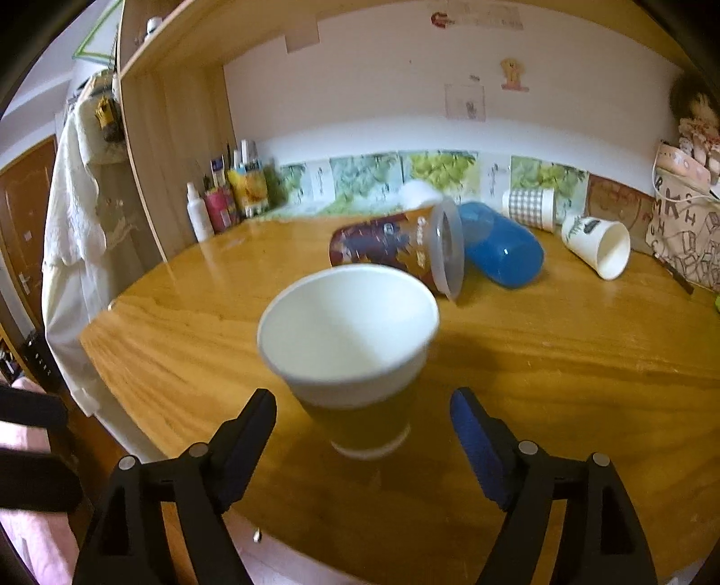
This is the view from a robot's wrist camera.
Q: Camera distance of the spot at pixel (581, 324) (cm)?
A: 19.2cm
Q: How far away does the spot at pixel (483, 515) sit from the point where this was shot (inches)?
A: 4.0in
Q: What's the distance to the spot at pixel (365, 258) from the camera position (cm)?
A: 23.3cm
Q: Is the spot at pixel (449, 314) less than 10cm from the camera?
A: No
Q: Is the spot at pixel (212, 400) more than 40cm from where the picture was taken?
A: No
